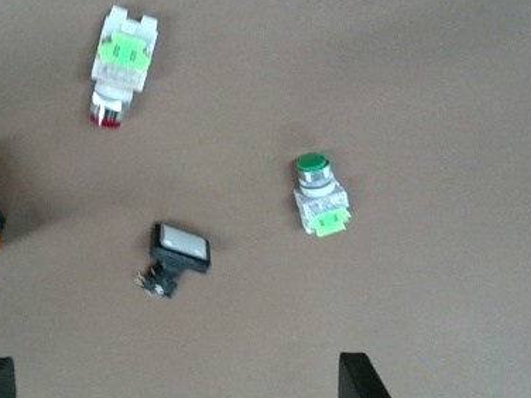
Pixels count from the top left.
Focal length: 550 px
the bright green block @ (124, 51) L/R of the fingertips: Left.
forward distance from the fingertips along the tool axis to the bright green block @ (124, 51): 22.2 centimetres.
